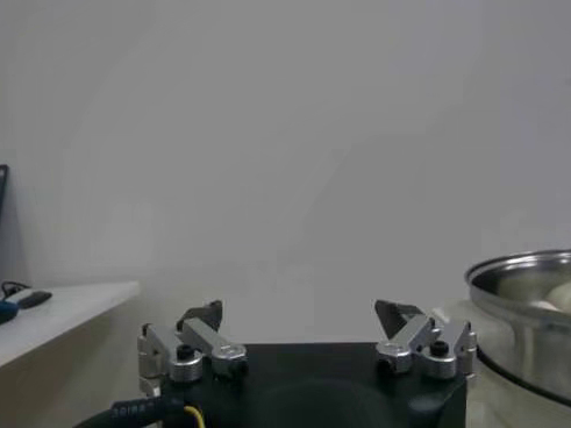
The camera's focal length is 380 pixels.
### How far is the surface at (30, 148) from me, looking through this camera?
A) 147.4 cm B) 68.9 cm C) 15.0 cm D) 32.2 cm
B) 68.9 cm

### What depth does the camera see the steamer @ (568, 330) at?
A) 28.2 cm B) 3.8 cm C) 7.3 cm D) 14.4 cm
A) 28.2 cm

### Taking depth into account, what's the distance between the surface at (149, 279) and the steamer @ (568, 330)?
A) 61.0 cm B) 6.2 cm C) 13.4 cm D) 28.5 cm
A) 61.0 cm

### Tell me how far into the scene the surface at (20, 371) sits, measured from the camera.
A) 36.9 cm B) 19.0 cm C) 71.6 cm
C) 71.6 cm

### What depth would a depth sensor at the camera report for the surface at (78, 375)?
A) 43.0 cm B) 117.1 cm C) 71.0 cm
C) 71.0 cm

### Along the viewing direction, how far away is the surface at (422, 292)?
A) 303.2 cm B) 141.2 cm C) 651.1 cm D) 65.7 cm
D) 65.7 cm

### Looking at this photo, what's the depth of the surface at (149, 279)?
A) 31.5 cm B) 68.7 cm C) 326.5 cm D) 149.7 cm
B) 68.7 cm

### Estimate how far from the lens the surface at (555, 62) is.
A) 40.8 cm B) 94.0 cm C) 61.9 cm
C) 61.9 cm

